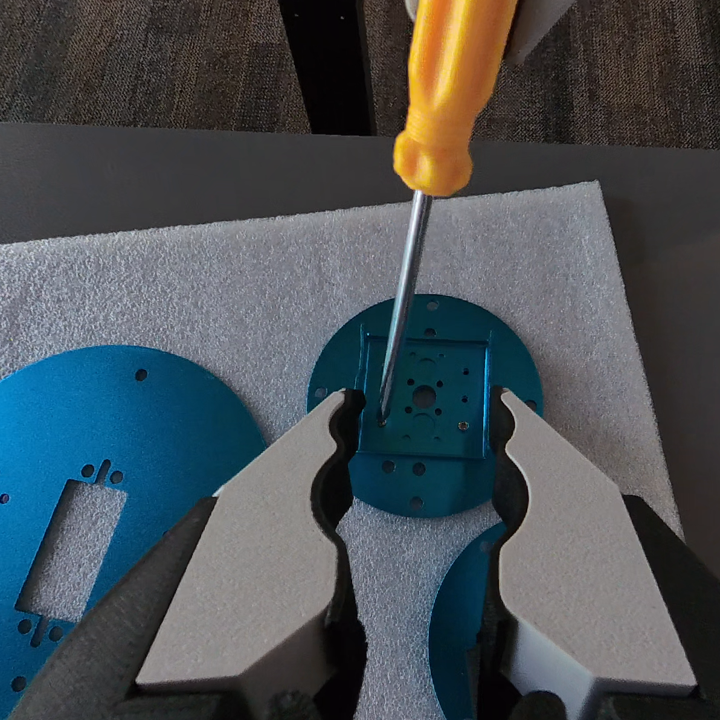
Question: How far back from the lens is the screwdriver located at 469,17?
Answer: about 9.1 centimeters

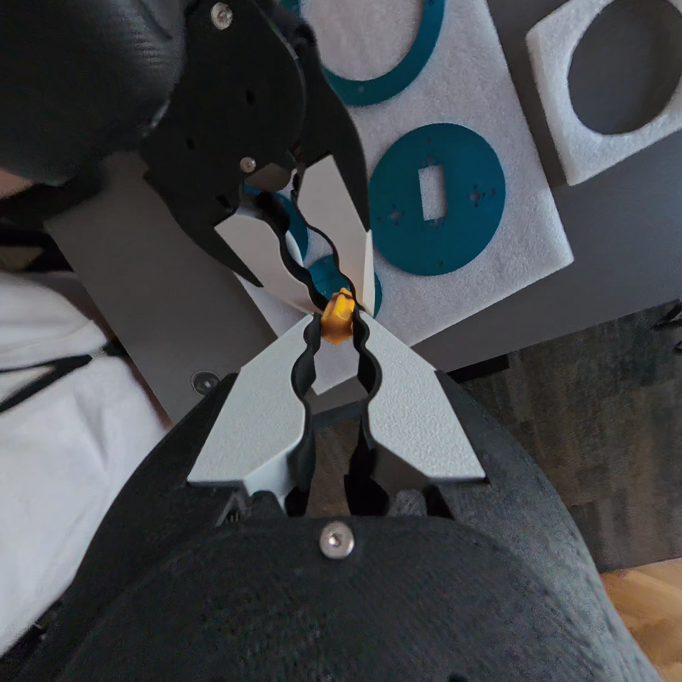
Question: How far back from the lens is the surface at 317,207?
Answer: about 14.0 centimeters

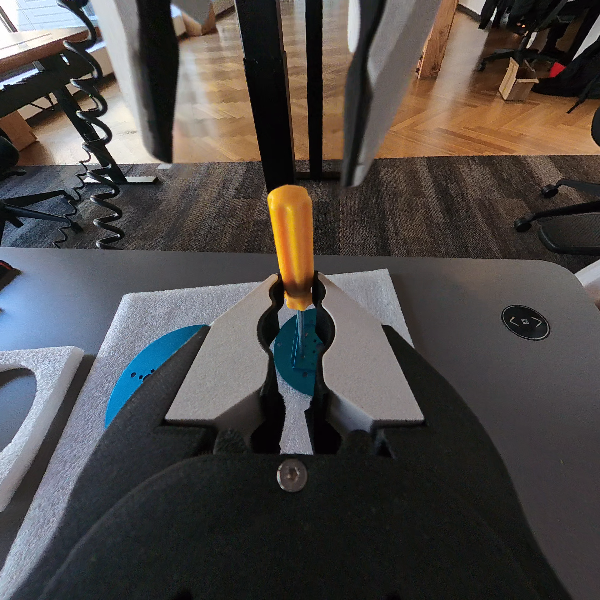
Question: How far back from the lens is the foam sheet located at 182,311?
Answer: about 25.1 centimeters

